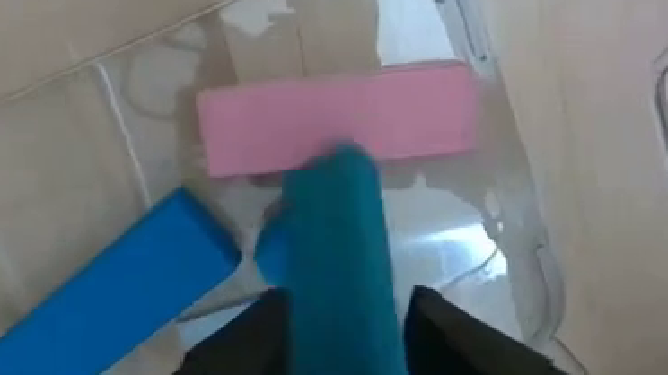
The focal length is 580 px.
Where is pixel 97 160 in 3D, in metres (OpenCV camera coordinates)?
(-0.075, -0.008, 0.182)

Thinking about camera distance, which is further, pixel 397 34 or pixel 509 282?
pixel 509 282

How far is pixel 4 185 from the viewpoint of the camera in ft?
0.601

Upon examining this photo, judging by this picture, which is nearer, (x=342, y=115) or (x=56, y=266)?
(x=342, y=115)

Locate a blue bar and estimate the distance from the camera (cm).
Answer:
[105, 309], 17.7 cm

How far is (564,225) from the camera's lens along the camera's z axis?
189mm

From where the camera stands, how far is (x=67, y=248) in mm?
189

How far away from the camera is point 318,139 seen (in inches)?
6.43

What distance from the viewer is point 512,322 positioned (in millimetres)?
198

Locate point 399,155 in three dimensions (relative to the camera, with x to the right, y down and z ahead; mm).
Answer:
(18, -9, 165)

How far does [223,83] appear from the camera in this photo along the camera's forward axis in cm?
17.6

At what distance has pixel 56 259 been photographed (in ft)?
0.623

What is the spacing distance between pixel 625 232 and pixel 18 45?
198 millimetres

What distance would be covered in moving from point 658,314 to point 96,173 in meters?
0.190

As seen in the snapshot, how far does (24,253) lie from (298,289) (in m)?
0.115

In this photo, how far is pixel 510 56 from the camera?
17.6 centimetres

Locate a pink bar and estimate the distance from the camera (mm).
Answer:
(333,121), 163 mm

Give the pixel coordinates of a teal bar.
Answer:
(340, 305)

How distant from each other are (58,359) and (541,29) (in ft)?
0.590
